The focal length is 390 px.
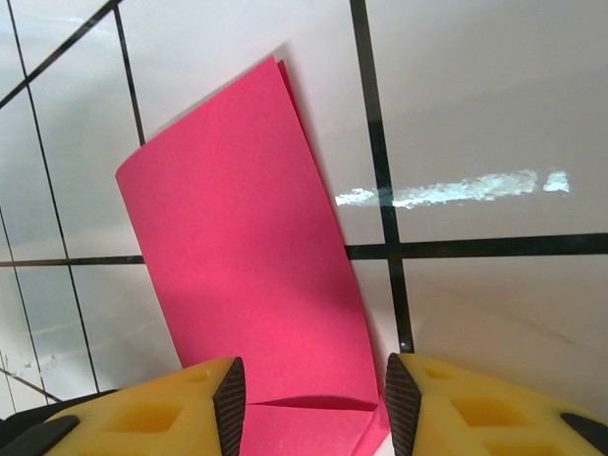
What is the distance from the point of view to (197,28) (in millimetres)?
122

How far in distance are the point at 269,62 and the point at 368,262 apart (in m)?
0.06

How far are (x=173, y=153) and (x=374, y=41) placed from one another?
0.272ft

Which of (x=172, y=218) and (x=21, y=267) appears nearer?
(x=172, y=218)

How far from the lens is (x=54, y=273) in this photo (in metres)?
0.23

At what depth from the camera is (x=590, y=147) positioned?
67 mm

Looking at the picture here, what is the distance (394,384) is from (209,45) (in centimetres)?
10.9

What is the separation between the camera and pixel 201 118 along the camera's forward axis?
12.7 cm

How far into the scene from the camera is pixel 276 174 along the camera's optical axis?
11.2 centimetres

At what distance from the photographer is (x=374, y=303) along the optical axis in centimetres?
10.0

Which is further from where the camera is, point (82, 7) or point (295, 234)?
point (82, 7)

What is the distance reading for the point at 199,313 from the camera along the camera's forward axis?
5.82 inches

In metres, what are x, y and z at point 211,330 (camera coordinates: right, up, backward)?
(-0.035, -0.039, -0.145)

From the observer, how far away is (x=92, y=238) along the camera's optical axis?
19.4 centimetres

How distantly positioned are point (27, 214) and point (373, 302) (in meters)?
0.24

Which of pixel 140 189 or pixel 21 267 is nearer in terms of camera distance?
pixel 140 189

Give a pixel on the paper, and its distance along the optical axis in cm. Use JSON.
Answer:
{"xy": [249, 258], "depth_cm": 12.5}

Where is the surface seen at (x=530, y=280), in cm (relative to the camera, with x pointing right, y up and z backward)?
(4.6, -1.1, -7.7)
